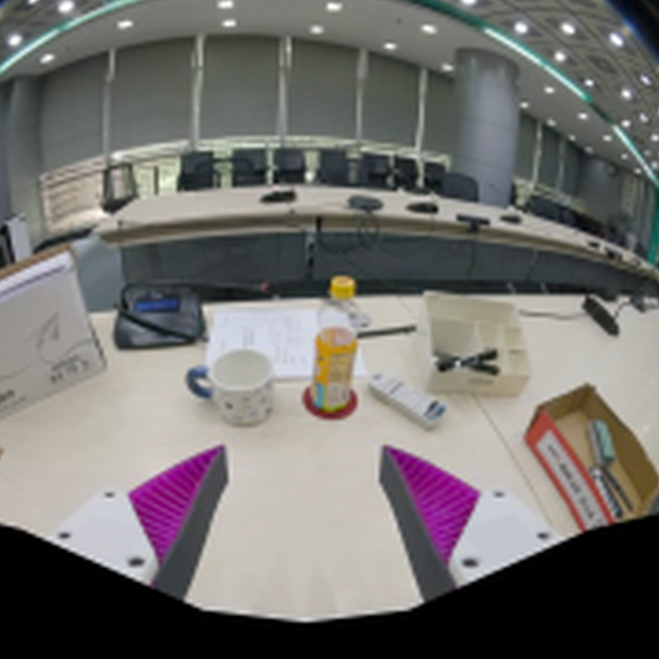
range to the spot at pixel x=241, y=123 ... 4.0 m
the spot at pixel x=79, y=174 depth ... 3.3 m
3D distance between the spot at pixel x=241, y=123 and the spot at pixel x=410, y=384 ... 5.0 m
the spot at pixel x=410, y=384 range from camera ... 0.6 m
measured distance the spot at pixel x=112, y=568 to the spot at pixel x=436, y=211 ... 2.2 m
